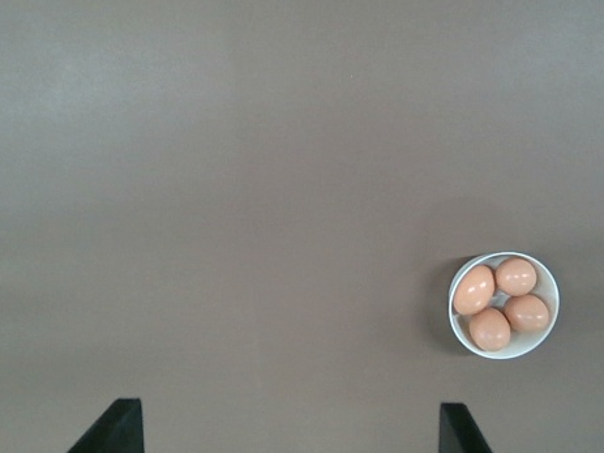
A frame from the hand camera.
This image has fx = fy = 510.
### Based on this wrist cam shot, is the white bowl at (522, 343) left of where the TCP is now?
no

### Based on this wrist cam shot, is the light orange-brown egg at (527, 312) left of where the TCP is now?
no

### The white bowl: still ahead of the fingertips after they advance 30 centimeters in the direction they face?
yes

### remaining fingertip advance to the light orange-brown egg at (527, 312) (cm)? Just the number.
36.4

